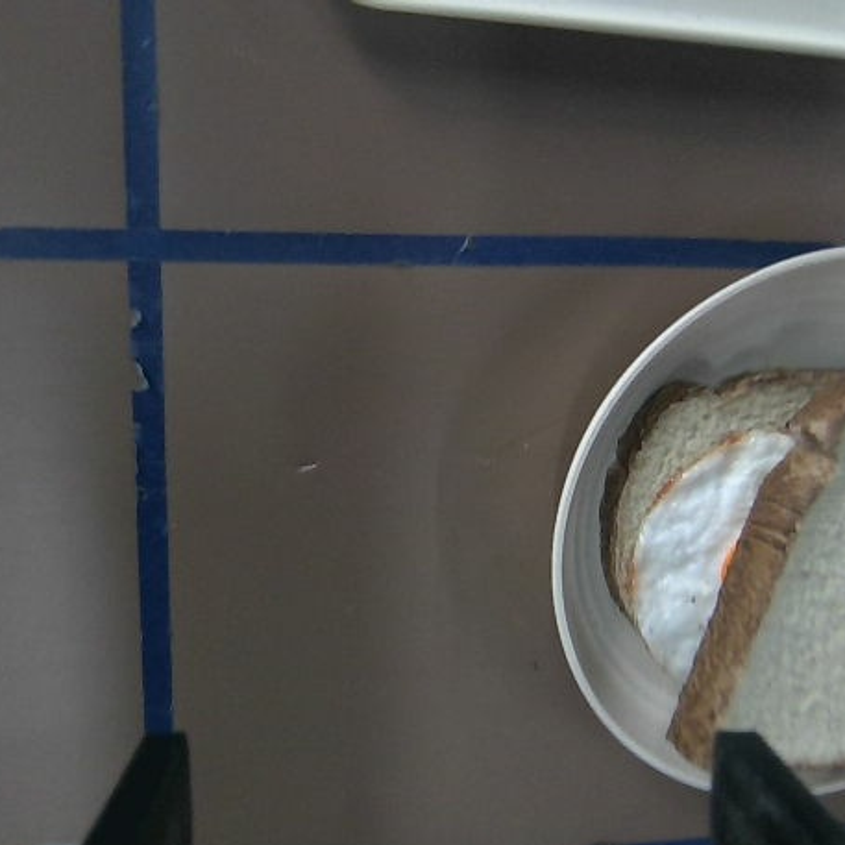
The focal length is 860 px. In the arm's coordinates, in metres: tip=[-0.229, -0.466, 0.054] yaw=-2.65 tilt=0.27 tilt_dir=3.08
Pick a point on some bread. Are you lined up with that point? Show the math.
Bread: pixel (838, 614)
Where the gripper would land: (321, 520)
Error right in the image ≈ 0.154 m
Error up in the image ≈ -0.027 m
Image right, in the arm's axes = (cos(yaw), sin(yaw)) = (cos(-2.65), sin(-2.65)) = (-0.882, -0.472)
Image up, in the arm's axes = (-sin(yaw), cos(yaw)) = (0.472, -0.882)
Move = error right * image right + error up * image up = 0.154 * (-0.882, -0.472) + (-0.027) * (0.472, -0.882) = (-0.149, -0.049) m
New position = tip + move = (-0.229, -0.466) + (-0.149, -0.049) = (-0.378, -0.515) m
Distance to move = sqrt((-0.149)^2 + (-0.049)^2) = 0.157 m
Lined up (within 0.02 m)? 0.157 >= 0.02, so no
